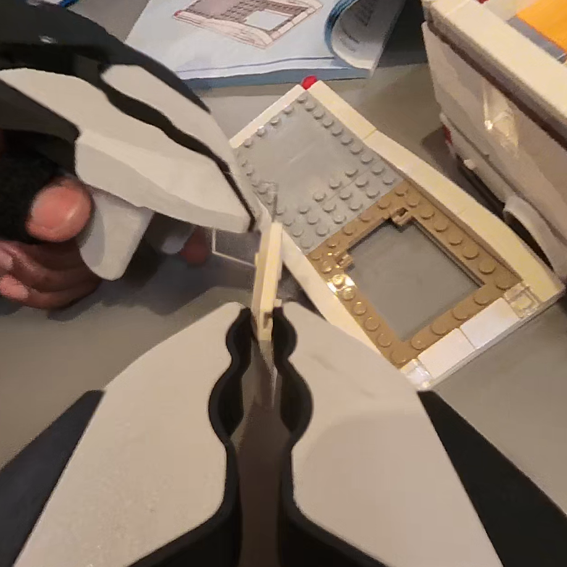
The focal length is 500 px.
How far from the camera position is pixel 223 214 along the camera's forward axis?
15.8 centimetres

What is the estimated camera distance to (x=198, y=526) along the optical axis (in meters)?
0.066

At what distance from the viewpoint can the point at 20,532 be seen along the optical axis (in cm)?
6.4

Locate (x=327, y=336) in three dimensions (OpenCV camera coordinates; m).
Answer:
(0.009, 0.013, 0.111)

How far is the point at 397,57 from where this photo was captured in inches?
9.73

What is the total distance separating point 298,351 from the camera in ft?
0.347

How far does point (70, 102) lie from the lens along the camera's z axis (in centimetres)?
16.5

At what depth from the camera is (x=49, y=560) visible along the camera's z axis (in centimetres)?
6.0

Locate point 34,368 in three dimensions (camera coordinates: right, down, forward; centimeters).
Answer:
(-12.9, 4.6, 24.7)

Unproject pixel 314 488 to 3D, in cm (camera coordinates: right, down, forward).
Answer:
(0.4, 3.2, 7.2)

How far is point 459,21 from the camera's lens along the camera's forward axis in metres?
0.142

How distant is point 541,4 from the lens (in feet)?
0.520
